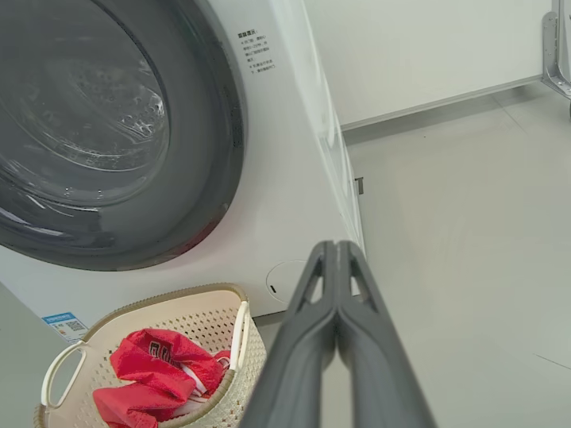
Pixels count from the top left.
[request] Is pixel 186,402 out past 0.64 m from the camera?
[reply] no
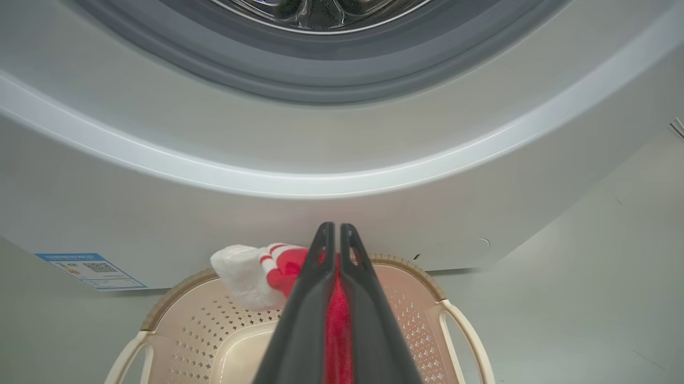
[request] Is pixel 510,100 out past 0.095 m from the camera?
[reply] yes
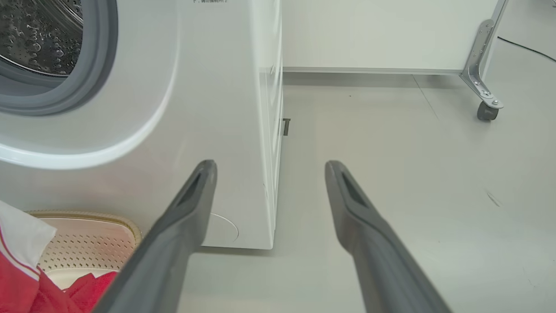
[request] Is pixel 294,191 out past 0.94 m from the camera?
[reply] no
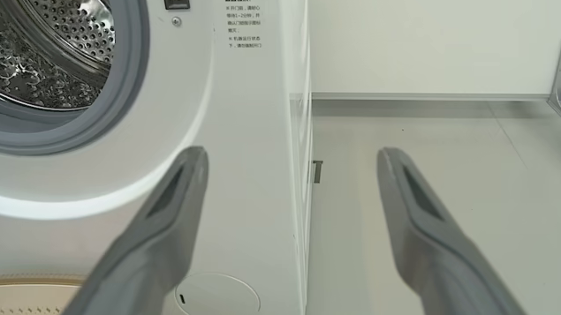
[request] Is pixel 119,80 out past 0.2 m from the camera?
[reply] yes
